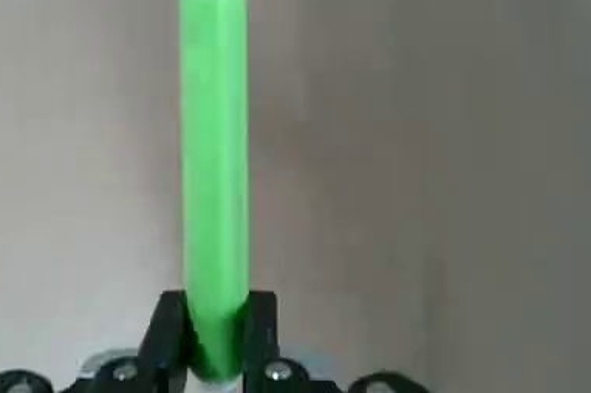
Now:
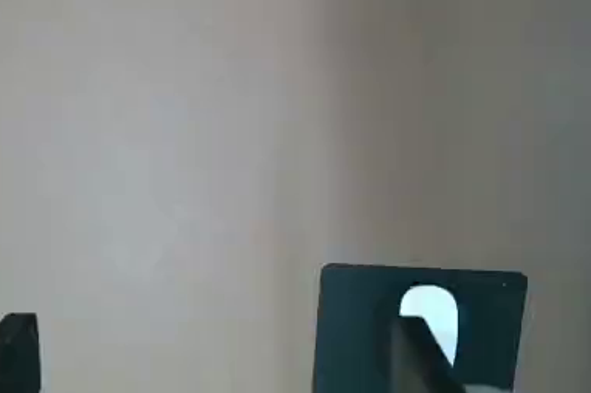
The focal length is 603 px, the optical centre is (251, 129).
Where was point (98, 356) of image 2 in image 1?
out of view
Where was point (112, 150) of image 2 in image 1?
out of view
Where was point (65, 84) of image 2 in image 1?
out of view
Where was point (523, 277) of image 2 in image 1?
out of view
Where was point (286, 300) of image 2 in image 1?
out of view
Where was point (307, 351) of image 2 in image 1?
out of view
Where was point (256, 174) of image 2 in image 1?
out of view
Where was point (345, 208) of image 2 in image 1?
out of view
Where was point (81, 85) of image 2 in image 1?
out of view
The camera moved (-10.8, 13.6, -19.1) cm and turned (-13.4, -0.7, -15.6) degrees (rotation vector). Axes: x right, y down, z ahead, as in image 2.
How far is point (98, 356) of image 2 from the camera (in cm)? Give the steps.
In image 1: out of view, so can't triangulate
Estimated depth ≈ 61.8 cm
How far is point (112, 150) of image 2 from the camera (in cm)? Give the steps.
In image 1: out of view, so can't triangulate
Estimated depth ≈ 58.3 cm
